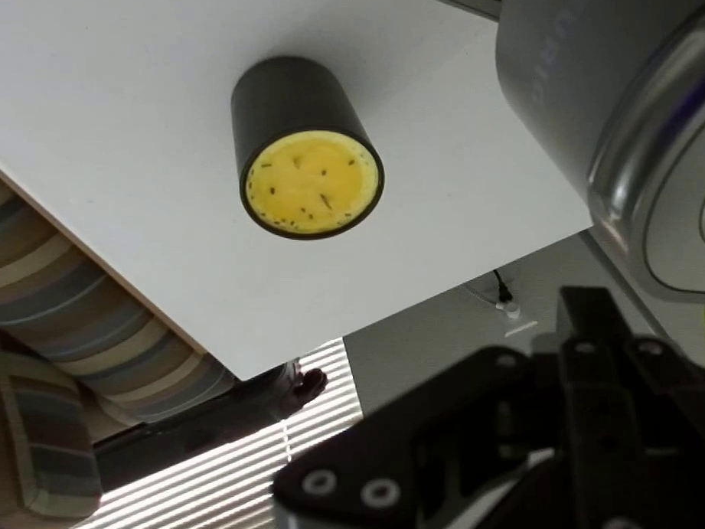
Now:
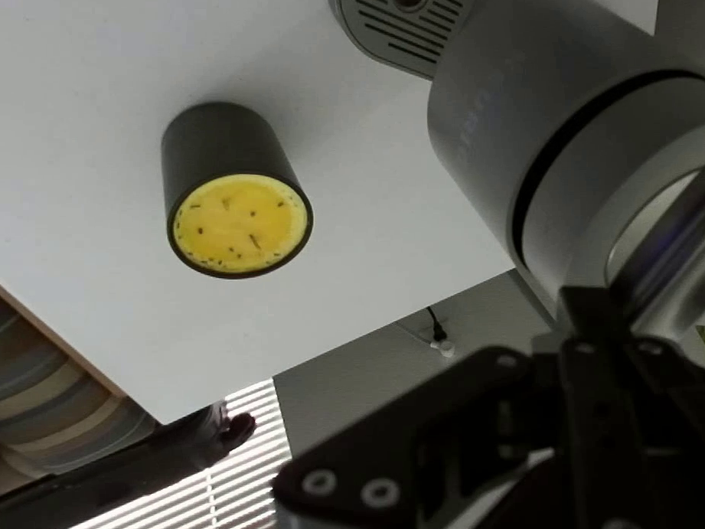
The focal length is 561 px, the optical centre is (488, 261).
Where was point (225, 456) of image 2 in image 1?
[299, 409]
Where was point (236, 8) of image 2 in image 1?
out of view
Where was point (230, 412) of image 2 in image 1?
[302, 367]
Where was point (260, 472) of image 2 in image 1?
[332, 425]
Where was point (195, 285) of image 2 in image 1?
[268, 247]
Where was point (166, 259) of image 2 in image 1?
[239, 222]
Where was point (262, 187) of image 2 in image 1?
[333, 145]
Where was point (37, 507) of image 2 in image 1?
[134, 450]
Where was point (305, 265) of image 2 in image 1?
[377, 226]
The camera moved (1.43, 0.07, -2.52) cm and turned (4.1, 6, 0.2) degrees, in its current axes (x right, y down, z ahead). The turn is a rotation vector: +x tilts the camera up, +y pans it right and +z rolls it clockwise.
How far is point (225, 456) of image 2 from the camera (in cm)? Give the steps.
In image 1: (299, 409)
Lens distortion: small
With the camera's turn undone = (299, 409) rotated by (-4.1, -6, -0.2) degrees = (226, 461)
Disparity in y = 461 - 456 = 5 px, too small to triangulate
Estimated depth ~ 106.1 cm
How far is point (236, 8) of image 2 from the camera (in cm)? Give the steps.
In image 1: out of view, so can't triangulate
Estimated depth ~ 38.7 cm
